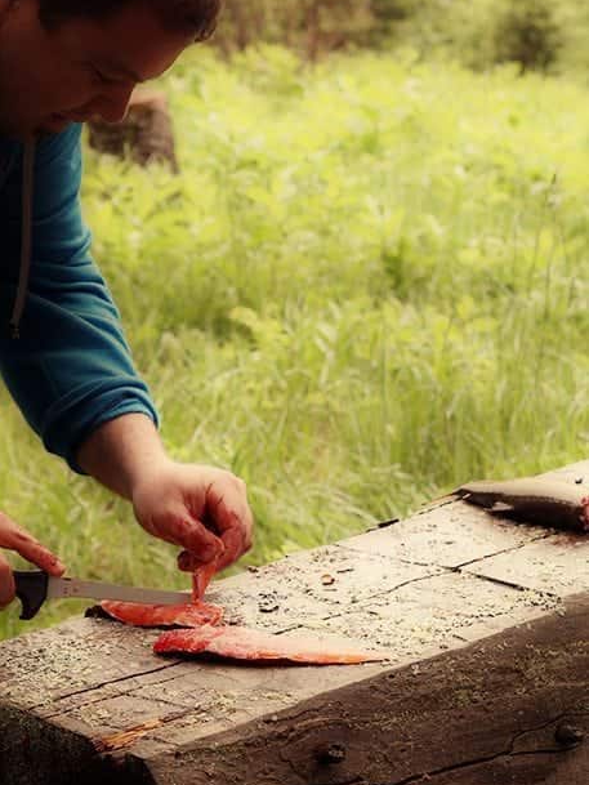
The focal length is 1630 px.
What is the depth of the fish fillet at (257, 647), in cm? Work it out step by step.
Endpoints: (157, 637), (390, 659)
Actual span: about 29.9 cm
Span in the image = sqrt((390 - 157)^2 + (659 - 637)^2) = 234 px
Depth = focal length * actual span / span in the image = 1630 * 29.9 / 234 = 208.3 cm
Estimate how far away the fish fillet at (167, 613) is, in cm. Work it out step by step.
Endpoints: (104, 615), (222, 616)
Actual span: about 16.1 cm
Span in the image = sqrt((222 - 104)^2 + (616 - 615)^2) = 118 px
Depth = focal length * actual span / span in the image = 1630 * 16.1 / 118 = 222.4 cm
